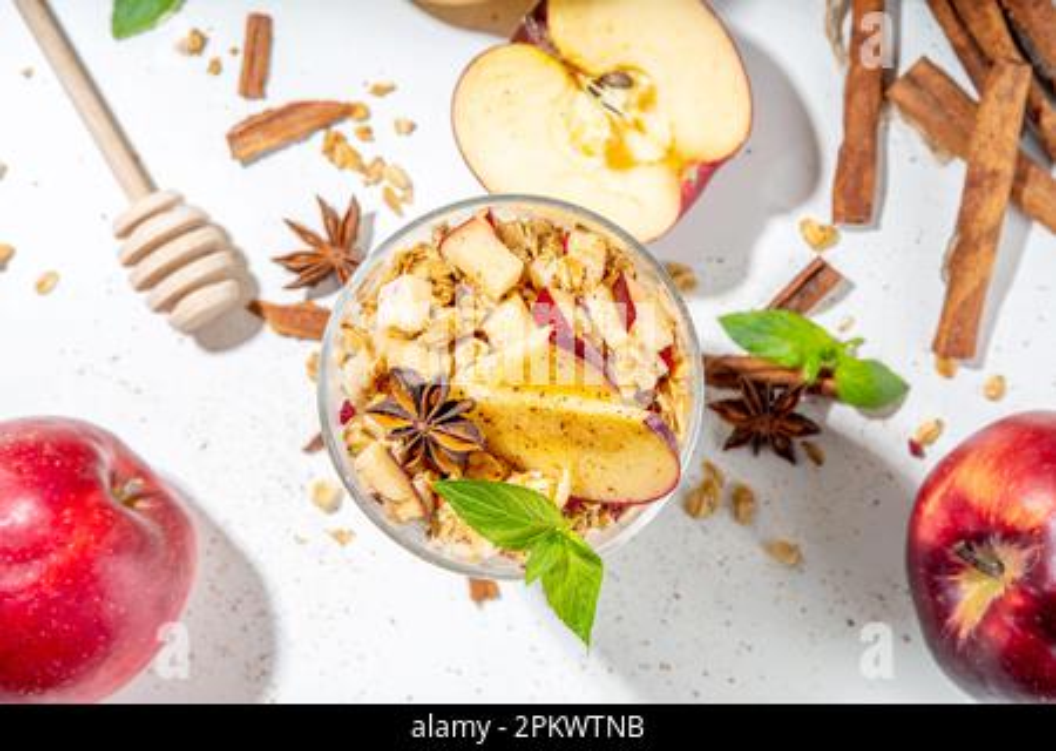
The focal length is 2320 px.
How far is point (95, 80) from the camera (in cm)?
58.2
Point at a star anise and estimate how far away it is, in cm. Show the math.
Position in the image: (428, 423)
Edges: (390, 388), (465, 461)
Span in pixels = sqrt((465 - 390)**2 + (461 - 388)**2) = 105 px
Actual span ~ 2.3 cm
Depth = focal length * actual span / span in pixels = 2320 * 2.3 / 105 = 50.8 cm
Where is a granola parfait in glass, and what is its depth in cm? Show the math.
Position in the image: (508, 376)
Edges: (320, 395), (695, 357)
Span in pixels = sqrt((695 - 320)**2 + (395 - 357)**2) = 377 px
Actual span ~ 8.5 cm
Depth = focal length * actual span / span in pixels = 2320 * 8.5 / 377 = 52.3 cm
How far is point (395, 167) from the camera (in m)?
0.582
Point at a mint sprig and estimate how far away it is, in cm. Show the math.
Position in the image: (815, 355)
Edges: (726, 315), (902, 395)
Span in pixels = sqrt((902 - 726)**2 + (395 - 315)**2) = 193 px
Actual span ~ 4.8 cm
Depth = focal length * actual span / span in pixels = 2320 * 4.8 / 193 = 57.7 cm
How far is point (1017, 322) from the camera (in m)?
0.584
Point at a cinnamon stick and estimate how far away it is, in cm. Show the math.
Position in the image: (982, 207)
Edges: (951, 357), (1012, 62)
Span in pixels = sqrt((1012 - 951)**2 + (357 - 62)**2) = 301 px
Actual span ~ 7.4 cm
Depth = focal length * actual span / span in pixels = 2320 * 7.4 / 301 = 57.0 cm
